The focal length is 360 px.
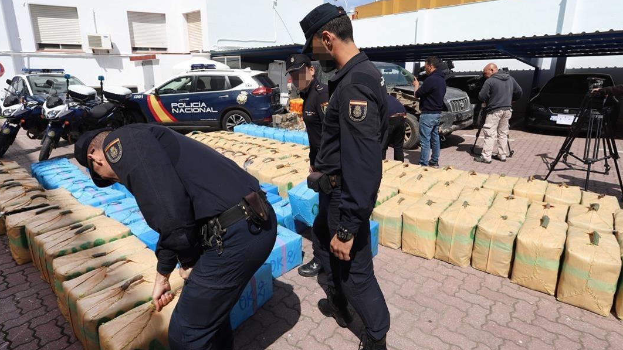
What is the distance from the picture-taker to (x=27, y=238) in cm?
328

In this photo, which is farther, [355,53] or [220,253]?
[355,53]

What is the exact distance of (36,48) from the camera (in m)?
15.0

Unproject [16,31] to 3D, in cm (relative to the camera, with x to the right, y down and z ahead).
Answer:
(-1200, -583, 1449)

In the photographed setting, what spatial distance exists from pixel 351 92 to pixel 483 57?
1384 cm

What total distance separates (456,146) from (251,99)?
524 centimetres

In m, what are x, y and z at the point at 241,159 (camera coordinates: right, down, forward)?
(-1.00, -0.22, 5.12)

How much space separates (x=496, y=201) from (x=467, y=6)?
1457 cm

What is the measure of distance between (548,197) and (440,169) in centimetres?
121

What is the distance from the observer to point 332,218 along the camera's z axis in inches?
84.1

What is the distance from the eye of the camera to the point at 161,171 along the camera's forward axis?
1470 mm

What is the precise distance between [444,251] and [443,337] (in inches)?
41.8

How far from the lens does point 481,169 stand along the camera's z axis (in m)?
6.58

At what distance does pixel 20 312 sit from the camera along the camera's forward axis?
280 cm

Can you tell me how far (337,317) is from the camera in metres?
2.60

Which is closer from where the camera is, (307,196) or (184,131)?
(307,196)

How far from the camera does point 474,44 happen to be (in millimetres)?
10247

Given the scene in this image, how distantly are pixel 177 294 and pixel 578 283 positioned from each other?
2.90 m

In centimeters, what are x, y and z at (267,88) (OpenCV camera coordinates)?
(-119, -230, 960)

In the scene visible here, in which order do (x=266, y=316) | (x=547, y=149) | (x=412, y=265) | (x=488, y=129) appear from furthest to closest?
1. (x=547, y=149)
2. (x=488, y=129)
3. (x=412, y=265)
4. (x=266, y=316)

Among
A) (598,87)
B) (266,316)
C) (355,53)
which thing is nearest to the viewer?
(355,53)

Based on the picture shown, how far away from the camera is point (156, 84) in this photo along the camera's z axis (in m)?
17.0

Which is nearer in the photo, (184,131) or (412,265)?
(412,265)
